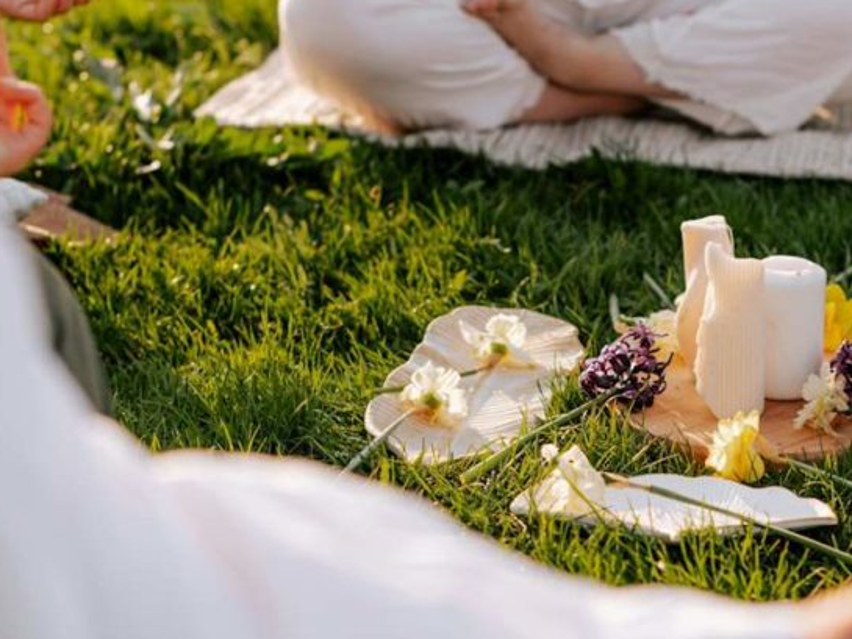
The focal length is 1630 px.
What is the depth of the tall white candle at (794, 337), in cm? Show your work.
Edges: (793, 256), (796, 400)
Real size ≈ 17.4 cm
Size in the image = √((796 - 793)² + (400 - 256)²) = 144 px
Distance from the camera = focal length · real size / size in the image = 1630 · 17.4 / 144 = 197.0 cm
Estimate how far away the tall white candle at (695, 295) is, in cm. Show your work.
Edges: (700, 218), (693, 364)
Real size ≈ 18.4 cm
Size in the image = √((700 - 693)² + (364 - 218)²) = 146 px
Distance from the camera = focal length · real size / size in the image = 1630 · 18.4 / 146 = 205.4 cm
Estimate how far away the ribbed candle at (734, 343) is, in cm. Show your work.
Edges: (718, 246), (718, 420)
Real size ≈ 20.6 cm
Size in the image = 420 - 246 = 174 px
Distance from the camera = focal length · real size / size in the image = 1630 · 20.6 / 174 = 193.0 cm
